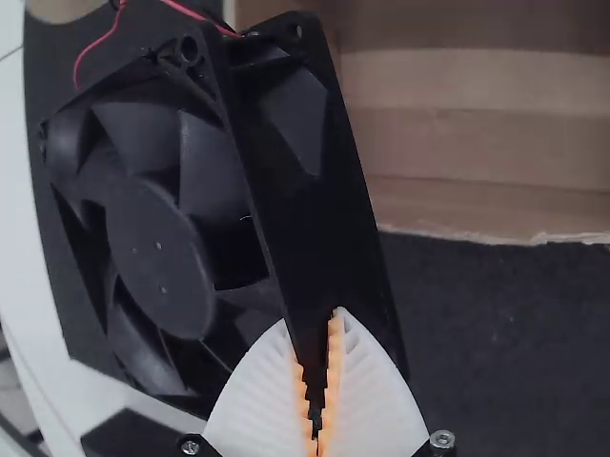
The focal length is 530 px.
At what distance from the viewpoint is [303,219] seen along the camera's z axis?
135 mm

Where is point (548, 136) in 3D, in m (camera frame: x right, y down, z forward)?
(0.111, -0.049, 0.219)

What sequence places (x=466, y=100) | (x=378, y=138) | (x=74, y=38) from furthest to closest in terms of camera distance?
(x=74, y=38)
(x=378, y=138)
(x=466, y=100)

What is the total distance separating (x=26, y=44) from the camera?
1.449 ft

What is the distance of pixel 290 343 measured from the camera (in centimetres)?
13.4

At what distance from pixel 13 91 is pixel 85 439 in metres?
0.392

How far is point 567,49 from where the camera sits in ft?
0.664

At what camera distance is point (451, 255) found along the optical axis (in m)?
0.268

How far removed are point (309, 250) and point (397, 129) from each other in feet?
0.473

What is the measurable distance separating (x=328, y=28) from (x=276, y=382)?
194mm

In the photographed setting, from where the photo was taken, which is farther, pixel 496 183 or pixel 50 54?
pixel 50 54

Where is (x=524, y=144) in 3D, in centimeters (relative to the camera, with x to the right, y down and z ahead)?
(10.0, -4.5, 22.7)

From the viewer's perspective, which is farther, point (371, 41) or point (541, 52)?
point (371, 41)

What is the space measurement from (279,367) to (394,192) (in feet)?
0.467

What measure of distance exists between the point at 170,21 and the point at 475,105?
21.8 cm

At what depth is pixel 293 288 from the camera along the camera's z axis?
130 mm

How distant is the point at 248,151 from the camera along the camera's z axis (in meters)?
0.122

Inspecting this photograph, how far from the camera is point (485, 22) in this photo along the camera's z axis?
0.220 metres

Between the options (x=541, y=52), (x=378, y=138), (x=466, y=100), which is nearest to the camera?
(x=541, y=52)

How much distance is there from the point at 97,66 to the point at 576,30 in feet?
1.167

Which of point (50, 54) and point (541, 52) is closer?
point (541, 52)

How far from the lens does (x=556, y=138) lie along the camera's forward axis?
0.714 feet

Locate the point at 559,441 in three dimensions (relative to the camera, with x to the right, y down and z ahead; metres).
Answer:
(0.147, 0.120, 0.257)
